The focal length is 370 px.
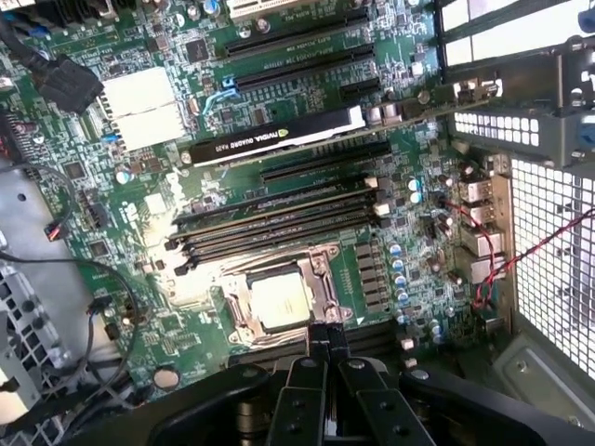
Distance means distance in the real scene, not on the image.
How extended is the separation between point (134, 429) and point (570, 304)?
22.4 centimetres

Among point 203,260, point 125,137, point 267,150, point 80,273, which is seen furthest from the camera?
point 80,273

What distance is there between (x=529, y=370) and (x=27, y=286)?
1.239 ft

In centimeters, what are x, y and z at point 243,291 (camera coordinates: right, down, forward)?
(-4.1, 4.9, 27.9)

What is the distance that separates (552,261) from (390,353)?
14.6 cm

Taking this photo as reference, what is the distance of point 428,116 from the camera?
0.177m

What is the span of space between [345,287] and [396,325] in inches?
2.08

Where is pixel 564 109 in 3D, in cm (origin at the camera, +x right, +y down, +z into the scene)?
(10.7, -4.7, 14.4)

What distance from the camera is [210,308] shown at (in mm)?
291

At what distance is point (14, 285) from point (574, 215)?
1.263ft

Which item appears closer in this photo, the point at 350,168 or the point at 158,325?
the point at 350,168

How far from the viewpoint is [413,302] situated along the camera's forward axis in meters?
0.295

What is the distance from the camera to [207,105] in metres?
0.225

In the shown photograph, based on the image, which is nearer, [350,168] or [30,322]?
[350,168]

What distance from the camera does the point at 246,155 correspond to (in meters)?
0.182

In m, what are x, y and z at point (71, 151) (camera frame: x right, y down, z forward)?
(-0.154, -0.051, 0.247)

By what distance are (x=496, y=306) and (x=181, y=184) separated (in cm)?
25.5

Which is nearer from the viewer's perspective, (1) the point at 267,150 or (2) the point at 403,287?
(1) the point at 267,150

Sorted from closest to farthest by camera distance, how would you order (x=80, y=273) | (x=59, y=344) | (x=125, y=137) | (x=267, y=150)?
(x=267, y=150) → (x=125, y=137) → (x=80, y=273) → (x=59, y=344)

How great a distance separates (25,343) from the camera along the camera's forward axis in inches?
11.34

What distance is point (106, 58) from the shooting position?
0.229 m

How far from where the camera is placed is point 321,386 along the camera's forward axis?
94 mm

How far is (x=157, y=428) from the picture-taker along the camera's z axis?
0.076 m
